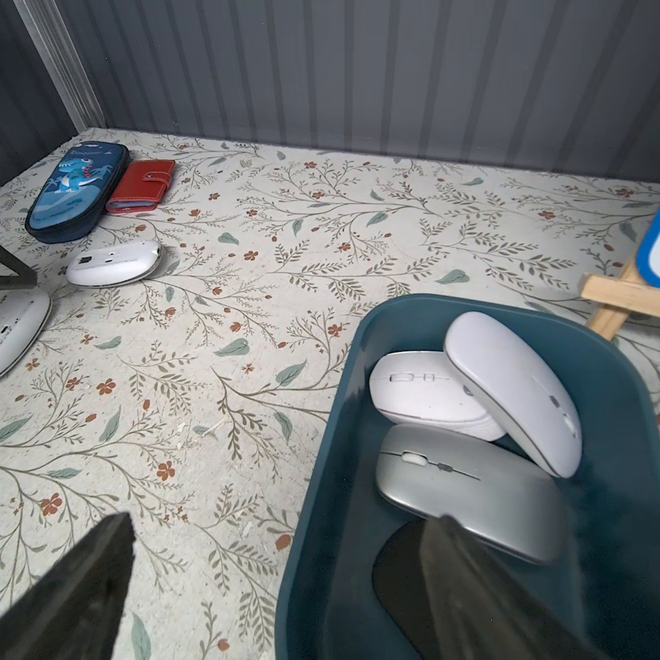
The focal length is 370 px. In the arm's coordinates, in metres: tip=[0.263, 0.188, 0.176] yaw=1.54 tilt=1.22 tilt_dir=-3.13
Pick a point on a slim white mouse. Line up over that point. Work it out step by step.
Slim white mouse: pixel (512, 381)
Spot straight below the gripper: (317, 620)
Gap right in the picture ≈ 0.130 m
Gap up in the picture ≈ 0.106 m
Picture right, in the arm's axes = (cos(yaw), sin(yaw)) = (cos(1.54), sin(1.54)) = (0.031, 1.000)
Picture up, in the arm's axes = (-sin(yaw), cos(yaw)) = (-1.000, 0.031)
Move = gap right · picture right + gap up · picture up = 0.130 · (0.031, 1.000) + 0.106 · (-1.000, 0.031) = (-0.102, 0.133) m
New position = tip + move = (0.263, 0.188) + (-0.102, 0.133) = (0.161, 0.321) m
Length of the move = √((-0.102)² + 0.133²) = 0.168 m
Lined up to begin with (within 0.02 m)? 0.168 ≥ 0.02, so no
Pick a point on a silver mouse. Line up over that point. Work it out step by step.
Silver mouse: pixel (438, 473)
Spot straight below the gripper: (317, 620)
Gap right in the picture ≈ 0.080 m
Gap up in the picture ≈ 0.067 m
Picture right, in the arm's axes = (cos(yaw), sin(yaw)) = (cos(1.54), sin(1.54)) = (0.031, 1.000)
Picture up, in the arm's axes = (-sin(yaw), cos(yaw)) = (-1.000, 0.031)
Move = gap right · picture right + gap up · picture up = 0.080 · (0.031, 1.000) + 0.067 · (-1.000, 0.031) = (-0.065, 0.082) m
New position = tip + move = (0.263, 0.188) + (-0.065, 0.082) = (0.198, 0.270) m
Length of the move = √((-0.065)² + 0.082²) = 0.105 m
Lined up to begin with (within 0.02 m)? 0.105 ≥ 0.02, so no
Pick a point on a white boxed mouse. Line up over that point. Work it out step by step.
White boxed mouse: pixel (108, 267)
Spot straight below the gripper: (317, 620)
Gap right in the picture ≈ -0.213 m
Gap up in the picture ≈ 0.296 m
Picture right, in the arm's axes = (cos(yaw), sin(yaw)) = (cos(1.54), sin(1.54)) = (0.031, 1.000)
Picture up, in the arm's axes = (-sin(yaw), cos(yaw)) = (-1.000, 0.031)
Move = gap right · picture right + gap up · picture up = -0.213 · (0.031, 1.000) + 0.296 · (-1.000, 0.031) = (-0.303, -0.204) m
New position = tip + move = (0.263, 0.188) + (-0.303, -0.204) = (-0.040, -0.016) m
Length of the move = √((-0.303)² + (-0.204)²) = 0.365 m
Lined up to begin with (within 0.02 m)? 0.365 ≥ 0.02, so no
